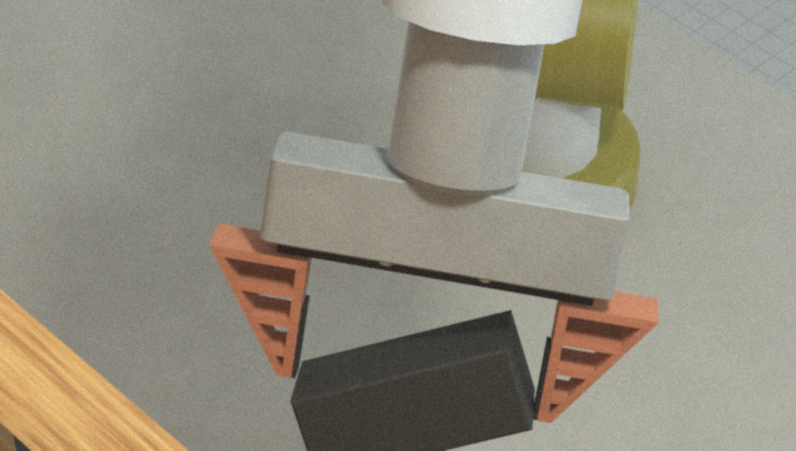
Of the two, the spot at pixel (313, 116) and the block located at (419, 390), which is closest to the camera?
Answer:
The block located at (419, 390)
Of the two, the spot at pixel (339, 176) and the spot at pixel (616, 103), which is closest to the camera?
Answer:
The spot at pixel (339, 176)
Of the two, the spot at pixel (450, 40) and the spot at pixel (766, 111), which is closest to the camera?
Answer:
The spot at pixel (450, 40)
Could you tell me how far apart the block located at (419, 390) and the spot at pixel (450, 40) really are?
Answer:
12 centimetres
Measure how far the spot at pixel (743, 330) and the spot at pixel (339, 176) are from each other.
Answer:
52 centimetres
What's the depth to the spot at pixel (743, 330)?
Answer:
124 centimetres
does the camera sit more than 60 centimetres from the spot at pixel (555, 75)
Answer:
Yes
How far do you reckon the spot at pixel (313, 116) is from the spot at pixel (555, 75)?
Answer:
21 centimetres
